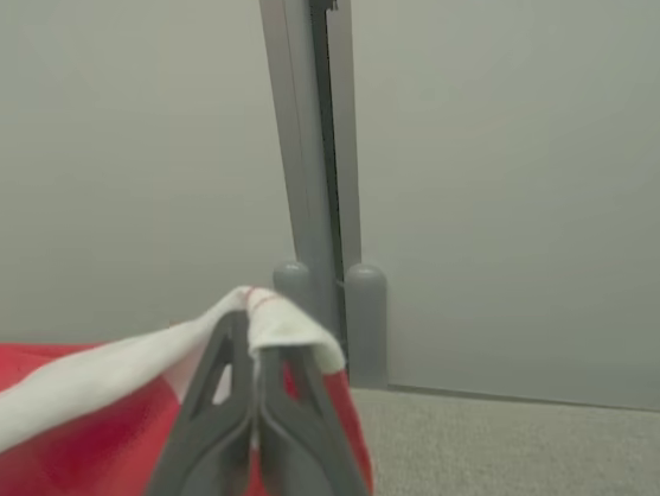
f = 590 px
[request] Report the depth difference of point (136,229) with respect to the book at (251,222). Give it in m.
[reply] I'd need a view that shows the book, and this one doesn't.
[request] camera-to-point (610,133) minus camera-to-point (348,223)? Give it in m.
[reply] Around -0.086 m.
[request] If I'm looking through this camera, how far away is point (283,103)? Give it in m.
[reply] Around 0.491 m.
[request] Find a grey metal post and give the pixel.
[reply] (306,94)
